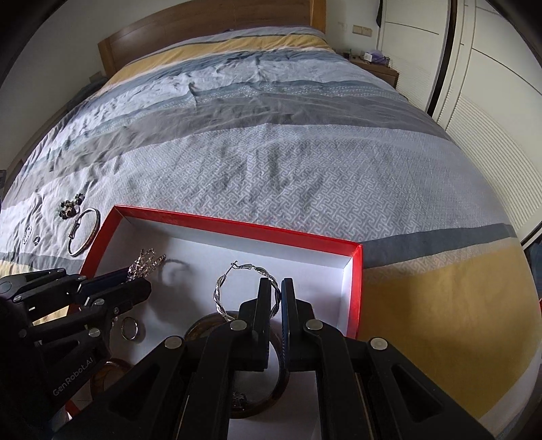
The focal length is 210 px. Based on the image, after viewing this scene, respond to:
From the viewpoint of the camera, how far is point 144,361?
2.04 inches

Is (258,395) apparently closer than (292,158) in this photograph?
Yes

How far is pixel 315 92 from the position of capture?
0.344 meters

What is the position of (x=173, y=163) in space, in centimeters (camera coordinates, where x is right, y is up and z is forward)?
(-12.3, 8.0, 21.9)

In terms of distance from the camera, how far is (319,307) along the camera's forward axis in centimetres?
13.4

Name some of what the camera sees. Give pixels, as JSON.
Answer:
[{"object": "twisted silver hoop earring", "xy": [217, 290]}, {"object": "small plain ring", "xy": [129, 328]}]

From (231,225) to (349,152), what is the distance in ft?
0.538

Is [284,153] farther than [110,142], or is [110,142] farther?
[110,142]

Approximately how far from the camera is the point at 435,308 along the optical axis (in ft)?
0.392

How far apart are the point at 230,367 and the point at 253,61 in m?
0.849

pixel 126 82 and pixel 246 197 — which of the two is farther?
pixel 126 82

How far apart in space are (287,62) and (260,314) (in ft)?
2.527

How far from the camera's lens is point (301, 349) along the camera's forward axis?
69mm

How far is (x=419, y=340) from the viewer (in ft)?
0.359

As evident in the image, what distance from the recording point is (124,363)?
10.7 cm

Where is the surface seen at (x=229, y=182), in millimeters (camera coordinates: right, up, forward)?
(-45, 47, 197)

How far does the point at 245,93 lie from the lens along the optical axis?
13.53 inches

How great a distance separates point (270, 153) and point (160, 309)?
0.185 m
